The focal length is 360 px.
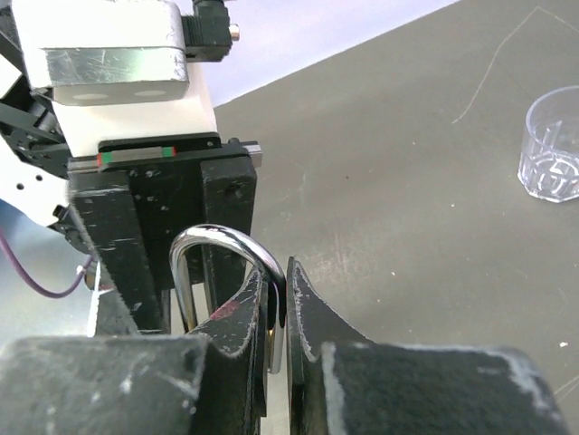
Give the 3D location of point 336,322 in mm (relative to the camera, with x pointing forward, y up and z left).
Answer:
(86, -25, -12)

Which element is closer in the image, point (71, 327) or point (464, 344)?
point (464, 344)

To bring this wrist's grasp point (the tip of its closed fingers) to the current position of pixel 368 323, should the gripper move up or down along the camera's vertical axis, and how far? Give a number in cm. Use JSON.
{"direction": "down", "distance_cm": 9.0}

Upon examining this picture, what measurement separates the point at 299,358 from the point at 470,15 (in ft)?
2.195

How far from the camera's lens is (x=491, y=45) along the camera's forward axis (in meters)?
0.504

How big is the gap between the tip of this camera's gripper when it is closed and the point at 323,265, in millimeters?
282

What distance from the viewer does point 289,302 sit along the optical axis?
0.102m

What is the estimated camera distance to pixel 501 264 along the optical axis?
361mm

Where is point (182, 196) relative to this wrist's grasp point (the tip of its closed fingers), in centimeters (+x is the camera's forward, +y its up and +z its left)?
(0.5, 3.1, 4.3)

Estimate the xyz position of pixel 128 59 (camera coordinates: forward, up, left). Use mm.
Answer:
(97, 45, 44)

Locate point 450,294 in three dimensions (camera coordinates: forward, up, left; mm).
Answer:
(364, -76, -167)

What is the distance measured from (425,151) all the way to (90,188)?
0.418 m

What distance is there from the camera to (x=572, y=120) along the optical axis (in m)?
0.350

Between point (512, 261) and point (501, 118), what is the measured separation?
0.634ft

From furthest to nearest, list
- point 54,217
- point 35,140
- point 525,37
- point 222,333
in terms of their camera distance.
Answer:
point 525,37
point 54,217
point 35,140
point 222,333

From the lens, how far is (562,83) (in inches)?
17.21

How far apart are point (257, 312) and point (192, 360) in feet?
0.202

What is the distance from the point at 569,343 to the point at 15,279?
77.0 centimetres

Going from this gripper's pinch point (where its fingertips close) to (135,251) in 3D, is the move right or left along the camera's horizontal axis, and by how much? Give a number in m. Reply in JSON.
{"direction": "left", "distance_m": 0.059}

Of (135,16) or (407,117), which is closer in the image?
(135,16)

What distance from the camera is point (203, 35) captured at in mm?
107

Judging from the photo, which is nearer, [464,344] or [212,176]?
[212,176]

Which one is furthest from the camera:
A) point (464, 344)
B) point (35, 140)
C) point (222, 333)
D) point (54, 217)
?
point (54, 217)

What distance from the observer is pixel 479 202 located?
0.400 meters

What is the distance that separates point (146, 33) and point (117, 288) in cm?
10.2

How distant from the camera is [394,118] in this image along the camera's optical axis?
497mm

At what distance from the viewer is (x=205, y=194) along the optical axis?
0.467 feet
